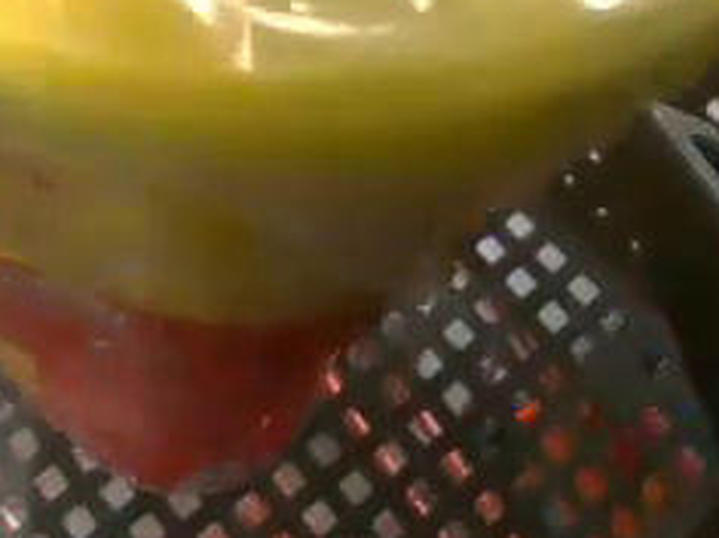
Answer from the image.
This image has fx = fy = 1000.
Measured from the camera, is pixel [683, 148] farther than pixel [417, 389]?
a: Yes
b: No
b
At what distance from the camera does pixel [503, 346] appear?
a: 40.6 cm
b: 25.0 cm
b
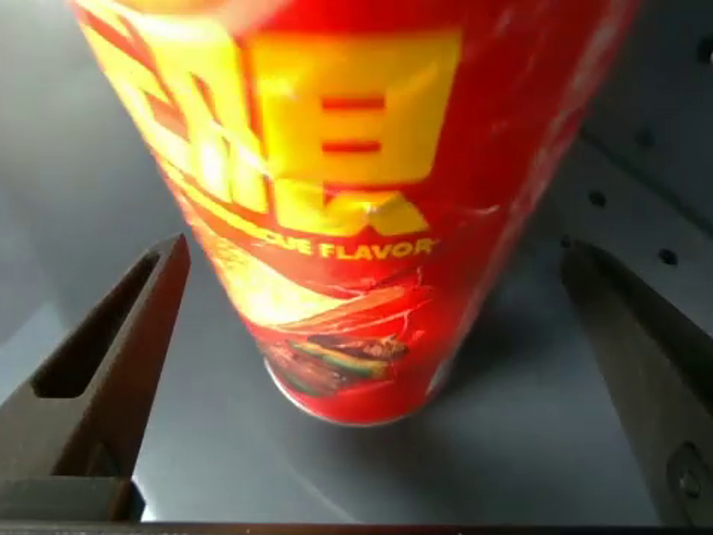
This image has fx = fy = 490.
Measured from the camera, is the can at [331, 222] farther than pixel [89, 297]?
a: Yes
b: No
b
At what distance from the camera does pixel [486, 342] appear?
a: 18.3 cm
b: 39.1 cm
a
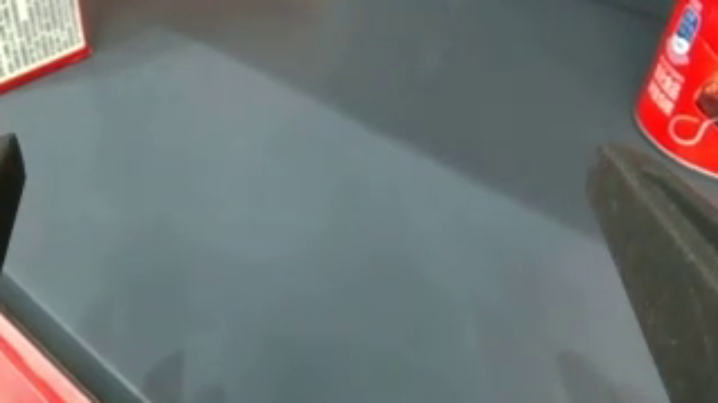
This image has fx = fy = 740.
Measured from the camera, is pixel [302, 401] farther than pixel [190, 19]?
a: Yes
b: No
b
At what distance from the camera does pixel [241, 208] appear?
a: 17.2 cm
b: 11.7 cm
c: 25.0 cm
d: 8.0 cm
c
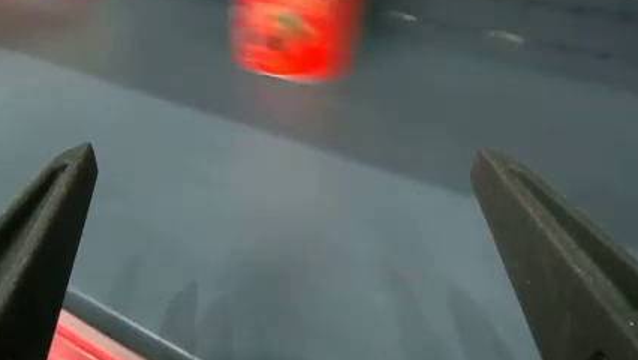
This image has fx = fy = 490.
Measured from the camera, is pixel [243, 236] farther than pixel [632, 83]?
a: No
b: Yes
a
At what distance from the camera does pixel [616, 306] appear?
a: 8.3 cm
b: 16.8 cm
a
